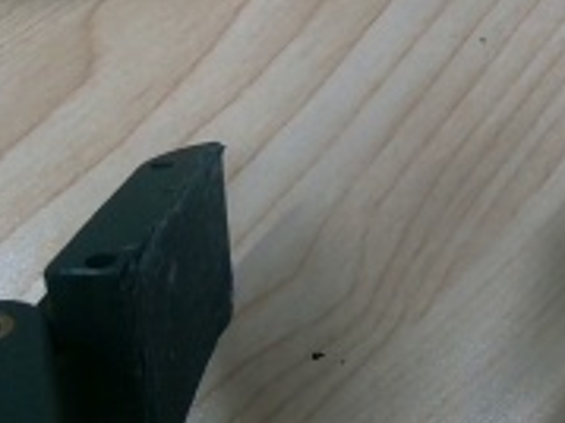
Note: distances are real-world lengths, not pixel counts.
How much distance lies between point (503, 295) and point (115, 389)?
59 mm

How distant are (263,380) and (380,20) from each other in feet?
0.23

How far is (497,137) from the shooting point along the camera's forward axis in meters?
0.11

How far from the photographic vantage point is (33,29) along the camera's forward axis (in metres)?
0.14

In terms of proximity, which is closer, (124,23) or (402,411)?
(402,411)

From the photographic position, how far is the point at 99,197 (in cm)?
11.7

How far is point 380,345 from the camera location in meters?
0.10

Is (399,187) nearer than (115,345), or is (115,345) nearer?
(115,345)

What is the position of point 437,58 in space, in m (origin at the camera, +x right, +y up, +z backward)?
(0.028, 0.028, -0.122)

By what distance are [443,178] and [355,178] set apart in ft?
0.05

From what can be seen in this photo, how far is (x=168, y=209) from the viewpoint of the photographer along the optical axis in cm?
7.8

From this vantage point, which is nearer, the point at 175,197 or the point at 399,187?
the point at 175,197

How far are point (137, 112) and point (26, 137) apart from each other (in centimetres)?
1.9

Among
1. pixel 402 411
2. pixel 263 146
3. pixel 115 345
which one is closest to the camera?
pixel 115 345

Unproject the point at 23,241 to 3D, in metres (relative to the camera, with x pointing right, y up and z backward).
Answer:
(-0.040, -0.005, -0.115)

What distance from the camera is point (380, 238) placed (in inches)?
4.25

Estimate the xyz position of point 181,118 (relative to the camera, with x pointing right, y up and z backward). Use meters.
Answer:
(-0.017, 0.016, -0.123)

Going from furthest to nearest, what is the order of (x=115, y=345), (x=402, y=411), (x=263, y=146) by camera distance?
(x=263, y=146) > (x=402, y=411) > (x=115, y=345)

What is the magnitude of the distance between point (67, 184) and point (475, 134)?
0.07m

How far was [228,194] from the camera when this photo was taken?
11.5 cm

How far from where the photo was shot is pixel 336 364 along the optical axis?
100 millimetres

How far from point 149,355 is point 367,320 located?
40mm

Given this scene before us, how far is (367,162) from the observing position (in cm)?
11.4
